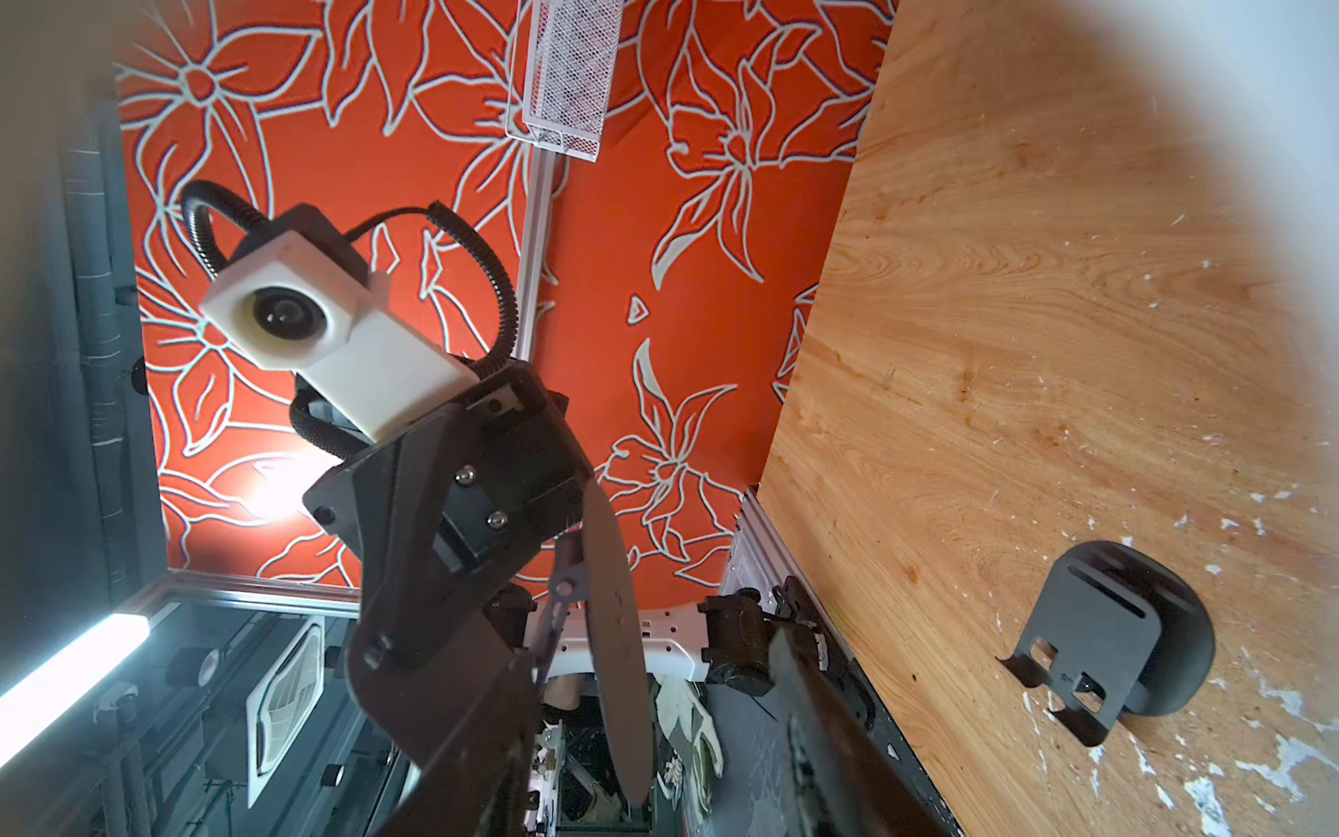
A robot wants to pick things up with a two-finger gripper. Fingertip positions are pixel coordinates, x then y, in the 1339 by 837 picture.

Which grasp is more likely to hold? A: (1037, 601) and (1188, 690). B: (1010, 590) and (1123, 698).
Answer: A

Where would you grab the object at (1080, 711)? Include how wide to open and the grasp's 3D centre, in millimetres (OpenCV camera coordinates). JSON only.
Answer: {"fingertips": [[1040, 581], [1208, 673]], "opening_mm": 87, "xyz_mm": [268, 116, 276]}

